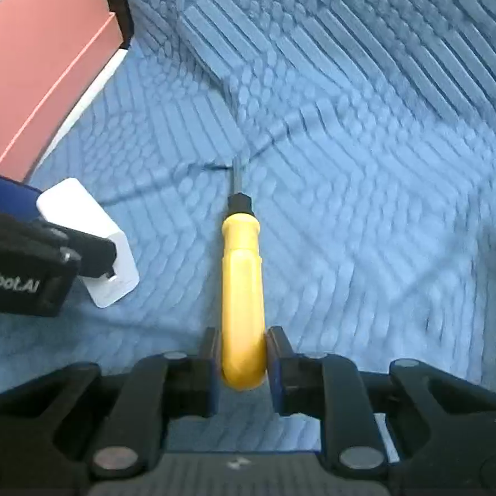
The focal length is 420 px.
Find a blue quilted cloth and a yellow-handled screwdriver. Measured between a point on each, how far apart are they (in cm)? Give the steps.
Blue quilted cloth: pixel (379, 47), depth ~ 24.9 cm
Yellow-handled screwdriver: pixel (240, 268), depth ~ 16.5 cm
Offset across the image ~ 16.7 cm
Depth offset = 24.9 - 16.5 = 8.4 cm
Straight-line distance = sqrt(offset across the image**2 + depth offset**2) = sqrt(16.7**2 + 8.4**2) = 18.7 cm
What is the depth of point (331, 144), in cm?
26.4
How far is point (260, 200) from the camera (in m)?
0.245
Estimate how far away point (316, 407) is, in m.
0.095
